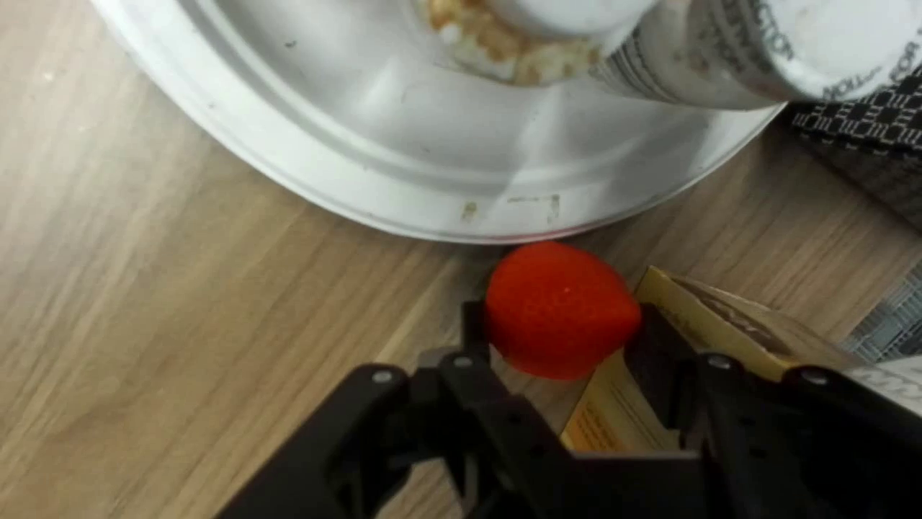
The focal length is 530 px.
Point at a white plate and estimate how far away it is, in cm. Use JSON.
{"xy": [452, 157], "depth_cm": 15.9}
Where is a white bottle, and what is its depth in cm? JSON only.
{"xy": [737, 55], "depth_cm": 9.2}
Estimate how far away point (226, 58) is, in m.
0.130
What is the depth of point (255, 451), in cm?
19.5
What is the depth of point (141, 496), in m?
0.193
